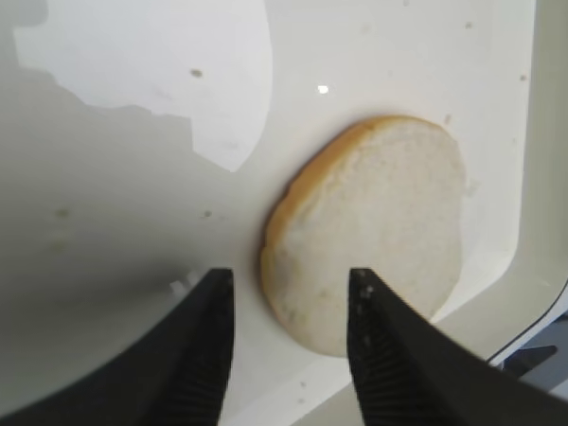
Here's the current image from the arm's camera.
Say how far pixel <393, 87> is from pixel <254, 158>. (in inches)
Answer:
2.2in
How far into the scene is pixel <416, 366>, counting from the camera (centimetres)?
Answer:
7.3cm
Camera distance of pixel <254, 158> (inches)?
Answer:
5.4in
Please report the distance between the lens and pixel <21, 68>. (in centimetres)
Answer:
9.9cm
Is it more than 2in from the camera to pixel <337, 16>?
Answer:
yes
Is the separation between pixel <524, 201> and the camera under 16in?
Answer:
yes
